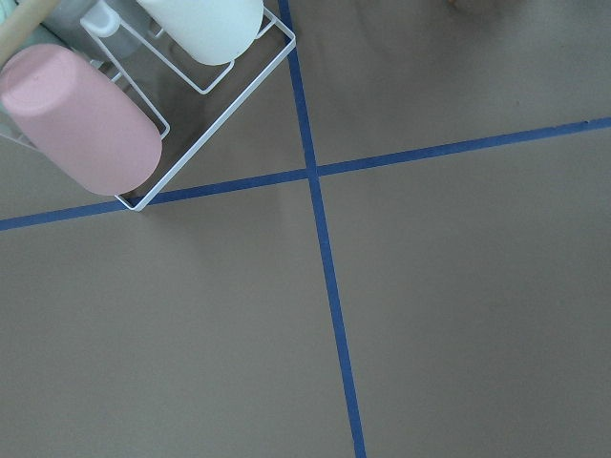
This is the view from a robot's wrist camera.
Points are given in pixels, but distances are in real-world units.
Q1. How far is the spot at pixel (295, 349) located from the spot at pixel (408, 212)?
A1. 166 mm

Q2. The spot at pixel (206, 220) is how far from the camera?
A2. 422 mm

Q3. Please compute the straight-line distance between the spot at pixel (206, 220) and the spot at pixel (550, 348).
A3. 340 mm

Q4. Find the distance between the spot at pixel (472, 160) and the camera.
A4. 420 mm

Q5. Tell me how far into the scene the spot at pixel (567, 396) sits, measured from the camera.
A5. 403 mm

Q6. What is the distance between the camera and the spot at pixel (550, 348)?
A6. 407 mm

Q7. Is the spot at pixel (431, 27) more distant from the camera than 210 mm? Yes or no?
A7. yes

